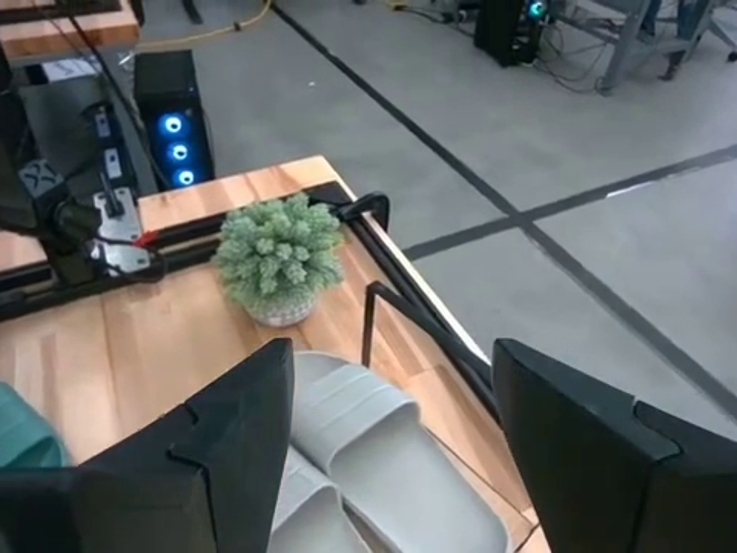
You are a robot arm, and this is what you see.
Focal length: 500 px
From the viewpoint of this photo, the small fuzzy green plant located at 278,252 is 1.7 ft away.
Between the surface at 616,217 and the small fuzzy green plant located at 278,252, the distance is 7.0 ft.
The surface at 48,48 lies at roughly 4.2 ft from the camera.
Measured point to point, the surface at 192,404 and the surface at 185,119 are 6.7 ft apart.
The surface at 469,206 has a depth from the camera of 7.5 ft.
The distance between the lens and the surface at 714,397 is 5.3 ft.
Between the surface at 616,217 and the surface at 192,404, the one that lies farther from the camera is the surface at 616,217.
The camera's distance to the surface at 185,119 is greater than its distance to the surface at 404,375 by 4.4 ft.
